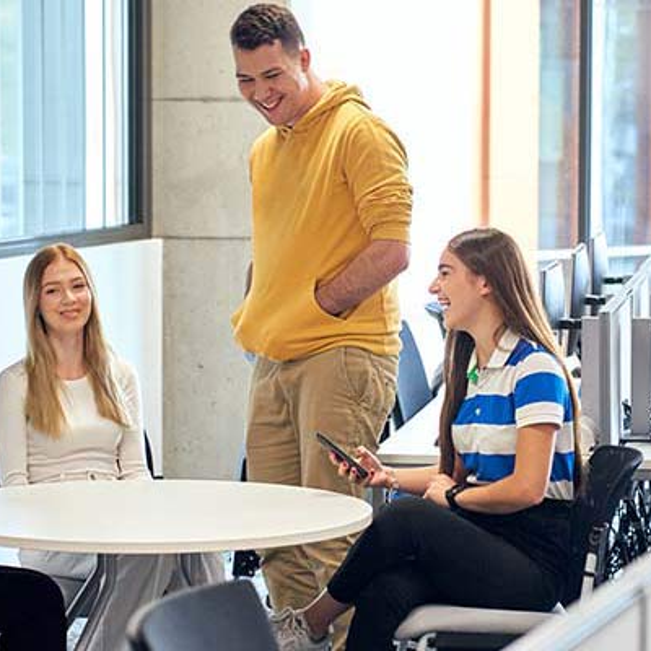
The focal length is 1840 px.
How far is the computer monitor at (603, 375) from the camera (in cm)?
439.5
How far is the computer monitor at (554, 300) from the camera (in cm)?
612.5
